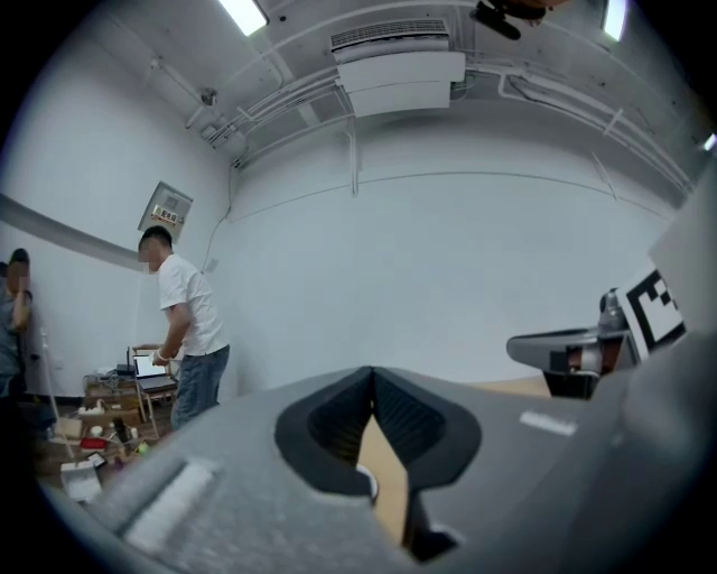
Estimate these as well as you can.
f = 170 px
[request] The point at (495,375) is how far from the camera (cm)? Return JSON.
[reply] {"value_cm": 70}
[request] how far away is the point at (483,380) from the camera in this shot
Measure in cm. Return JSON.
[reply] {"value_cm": 72}
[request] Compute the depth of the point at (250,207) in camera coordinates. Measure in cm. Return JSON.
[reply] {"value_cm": 160}
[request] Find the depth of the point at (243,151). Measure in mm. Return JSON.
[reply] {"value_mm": 1622}
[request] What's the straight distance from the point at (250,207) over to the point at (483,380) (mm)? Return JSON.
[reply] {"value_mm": 2523}
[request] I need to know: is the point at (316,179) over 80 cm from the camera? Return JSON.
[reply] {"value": true}
